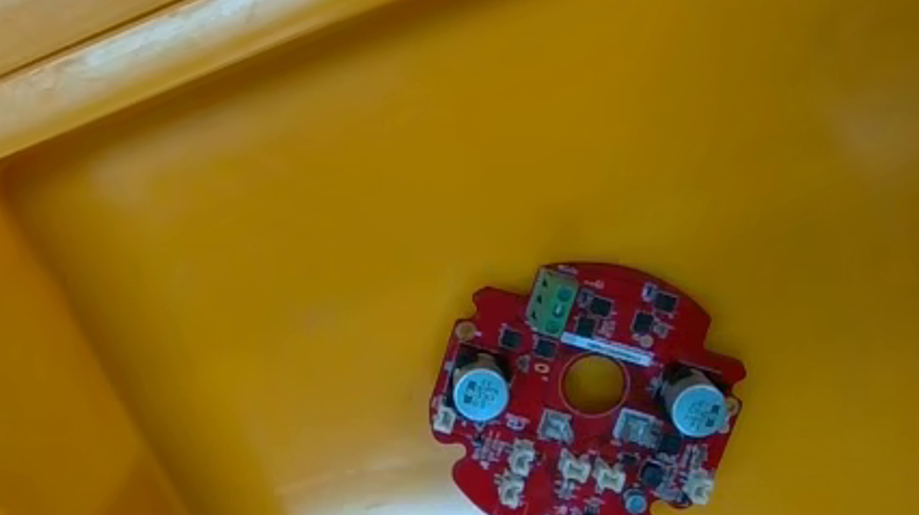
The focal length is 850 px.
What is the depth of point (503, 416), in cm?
25.8
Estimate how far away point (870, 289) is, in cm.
24.9
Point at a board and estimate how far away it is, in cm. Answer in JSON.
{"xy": [587, 406], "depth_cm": 26.0}
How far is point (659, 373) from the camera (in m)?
0.25
